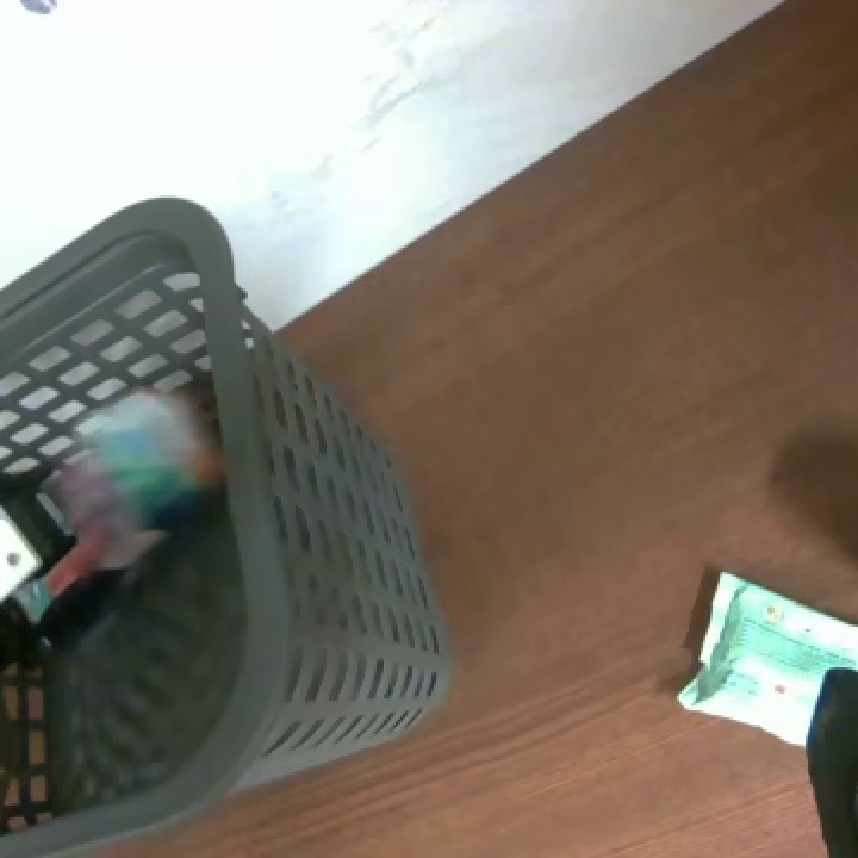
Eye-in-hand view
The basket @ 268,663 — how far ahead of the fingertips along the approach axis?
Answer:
about 0.15 metres
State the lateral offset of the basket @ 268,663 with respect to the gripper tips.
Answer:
0.06 metres left
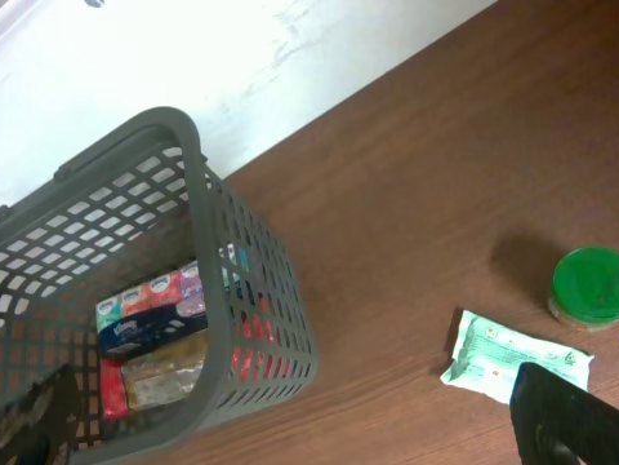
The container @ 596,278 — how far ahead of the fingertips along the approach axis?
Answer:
about 0.25 metres
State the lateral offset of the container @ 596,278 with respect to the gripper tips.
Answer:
0.26 metres right
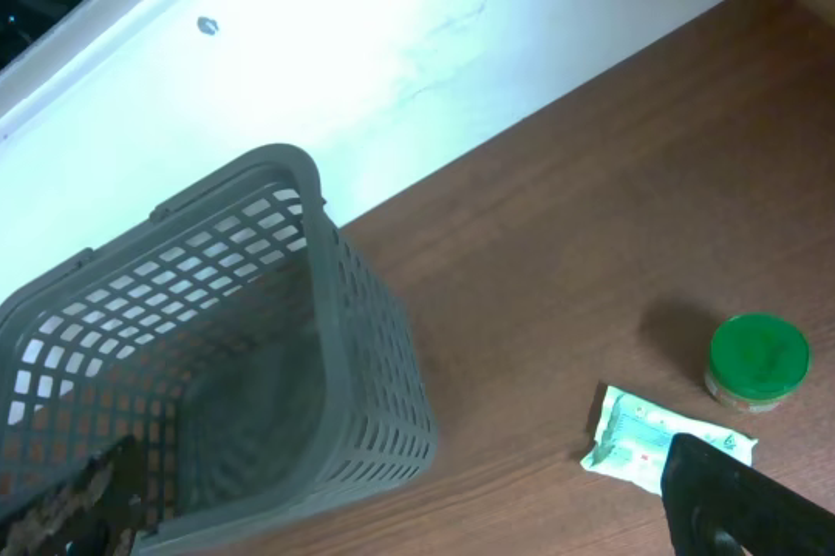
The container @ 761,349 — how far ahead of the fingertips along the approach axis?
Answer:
about 0.26 metres
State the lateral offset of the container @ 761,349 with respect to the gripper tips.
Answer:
0.28 metres right
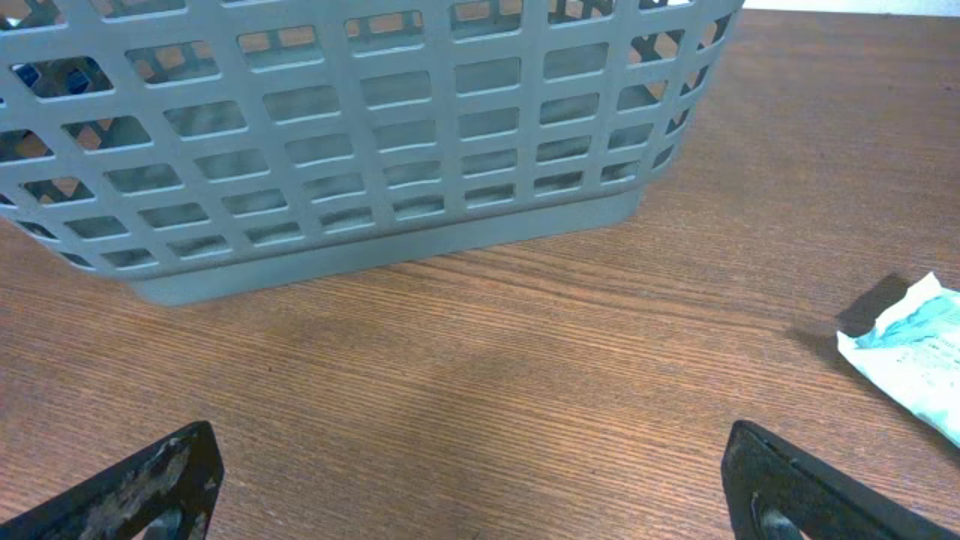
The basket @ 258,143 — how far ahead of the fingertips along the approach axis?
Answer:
about 0.13 metres
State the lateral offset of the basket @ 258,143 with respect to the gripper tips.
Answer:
0.09 metres left
